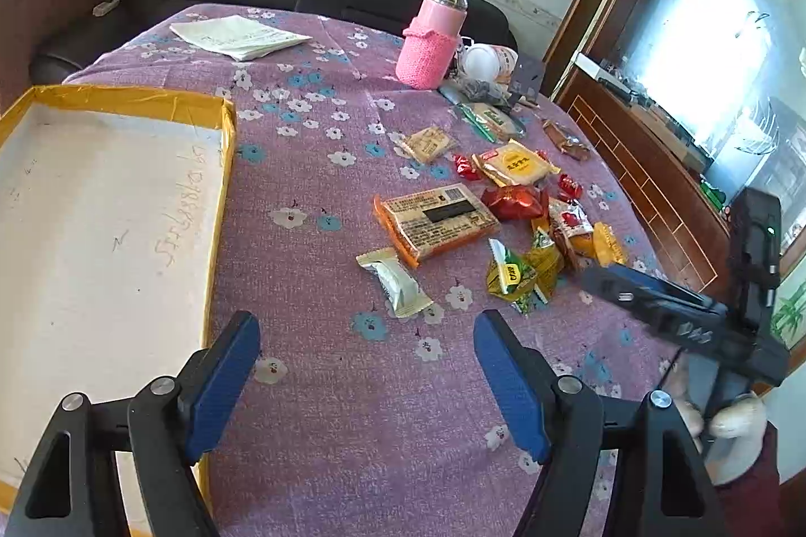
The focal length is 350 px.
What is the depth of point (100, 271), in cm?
17.2
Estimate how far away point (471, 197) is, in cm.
32.3
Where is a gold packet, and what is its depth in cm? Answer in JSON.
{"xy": [406, 296], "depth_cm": 22.4}
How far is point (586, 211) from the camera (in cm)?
41.8
